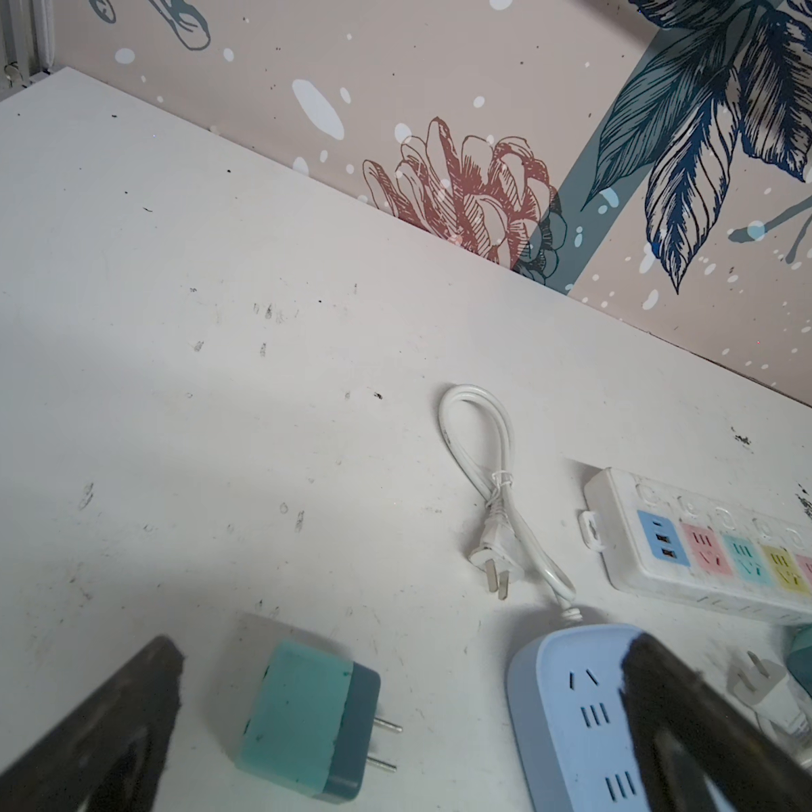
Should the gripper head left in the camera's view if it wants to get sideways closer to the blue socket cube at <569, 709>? No.
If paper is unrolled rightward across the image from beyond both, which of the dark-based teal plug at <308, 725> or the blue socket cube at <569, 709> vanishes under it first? The dark-based teal plug.
